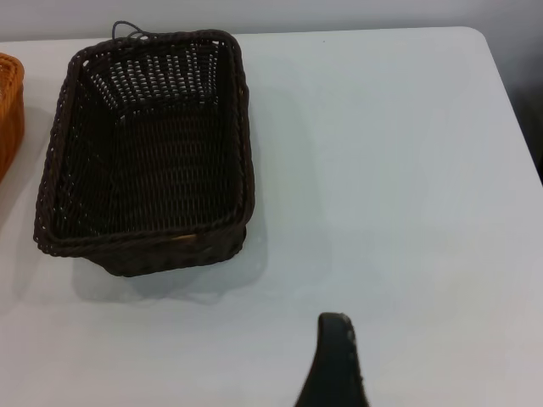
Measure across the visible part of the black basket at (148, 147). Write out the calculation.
Real size: about 20.1 cm
Edges: (49, 142), (252, 161)
Size in pixels = sqrt((252 - 49)^2 + (161 - 142)^2) = 204 px
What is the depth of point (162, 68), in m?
0.625
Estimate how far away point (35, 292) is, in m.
0.520
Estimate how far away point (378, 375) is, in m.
0.465
